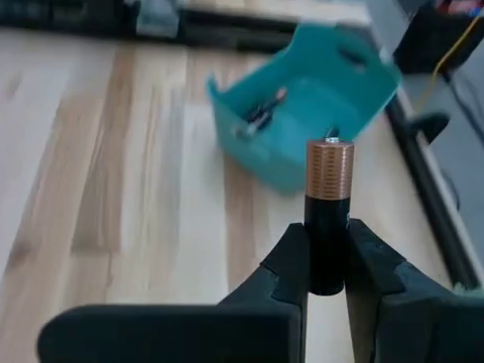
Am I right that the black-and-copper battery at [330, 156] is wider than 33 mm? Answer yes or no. No.
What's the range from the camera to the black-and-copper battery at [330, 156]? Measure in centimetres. Approx. 10.3 cm.
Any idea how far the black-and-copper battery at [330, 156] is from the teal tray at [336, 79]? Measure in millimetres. Approx. 359 mm.
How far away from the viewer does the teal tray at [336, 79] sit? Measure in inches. Approx. 17.1 in.
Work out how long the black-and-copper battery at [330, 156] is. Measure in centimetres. Approx. 5.0 cm.
